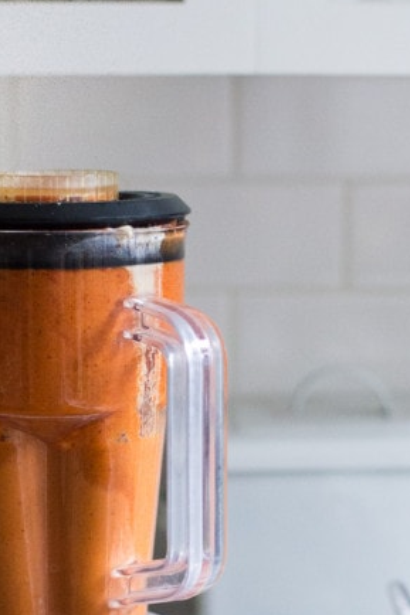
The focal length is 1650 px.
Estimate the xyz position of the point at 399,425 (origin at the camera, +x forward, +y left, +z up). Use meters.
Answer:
(1.12, -0.13, -0.08)

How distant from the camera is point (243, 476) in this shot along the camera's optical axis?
109cm

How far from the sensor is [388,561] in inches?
43.3

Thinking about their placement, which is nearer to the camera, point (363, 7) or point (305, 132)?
point (363, 7)

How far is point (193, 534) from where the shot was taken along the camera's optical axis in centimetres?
76

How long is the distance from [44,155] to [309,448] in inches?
11.6

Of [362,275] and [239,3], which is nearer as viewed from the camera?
[239,3]

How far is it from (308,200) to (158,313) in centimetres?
49

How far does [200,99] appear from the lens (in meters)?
1.22

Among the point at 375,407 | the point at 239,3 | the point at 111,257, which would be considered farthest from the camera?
the point at 375,407

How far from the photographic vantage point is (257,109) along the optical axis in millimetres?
1227

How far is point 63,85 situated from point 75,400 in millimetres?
475

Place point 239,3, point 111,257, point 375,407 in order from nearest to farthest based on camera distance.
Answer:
point 111,257, point 239,3, point 375,407

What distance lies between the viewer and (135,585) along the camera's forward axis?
794 millimetres

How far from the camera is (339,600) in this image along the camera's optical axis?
1102 mm

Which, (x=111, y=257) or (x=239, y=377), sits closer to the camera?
(x=111, y=257)

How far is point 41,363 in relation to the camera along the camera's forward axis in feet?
2.50

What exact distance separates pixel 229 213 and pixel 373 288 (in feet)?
0.40

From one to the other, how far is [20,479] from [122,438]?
5 cm

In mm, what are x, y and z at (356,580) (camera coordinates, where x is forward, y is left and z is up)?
(1101, -102, -184)

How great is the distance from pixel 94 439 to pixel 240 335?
46cm

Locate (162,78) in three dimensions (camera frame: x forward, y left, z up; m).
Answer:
(1.21, 0.03, 0.16)

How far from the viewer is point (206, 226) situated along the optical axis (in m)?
1.23
